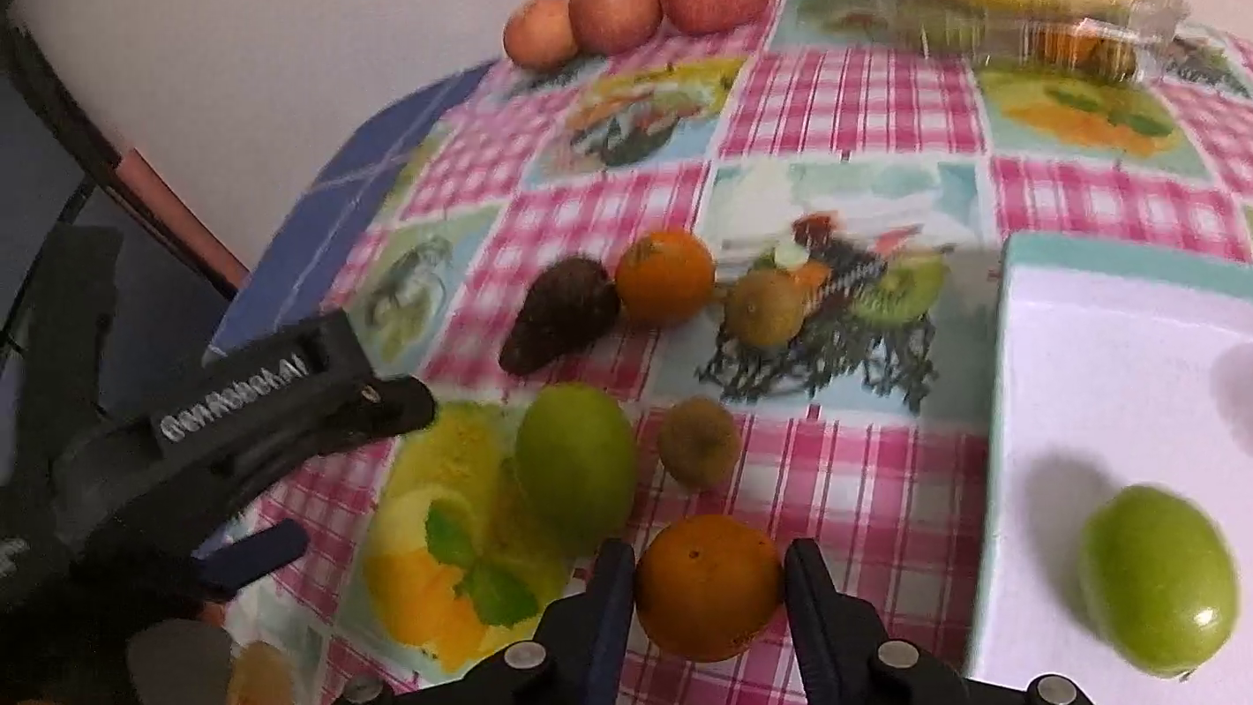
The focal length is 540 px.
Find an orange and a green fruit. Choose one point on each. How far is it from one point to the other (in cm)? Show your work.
Orange: pixel (708, 587), depth: about 11.0 cm
Green fruit: pixel (575, 447), depth: about 15.1 cm
Difference across the image: about 4.6 cm
Depth difference = 15.1 - 11.0 = 4.1 cm
Total distance = sqrt(difference across the image^2 + depth difference^2) = sqrt(4.6^2 + 4.1^2) = 6.2 cm
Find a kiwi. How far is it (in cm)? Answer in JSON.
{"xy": [909, 288], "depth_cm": 17.7}
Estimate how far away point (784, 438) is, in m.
0.167
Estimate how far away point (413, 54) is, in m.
0.459
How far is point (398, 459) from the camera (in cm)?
21.9
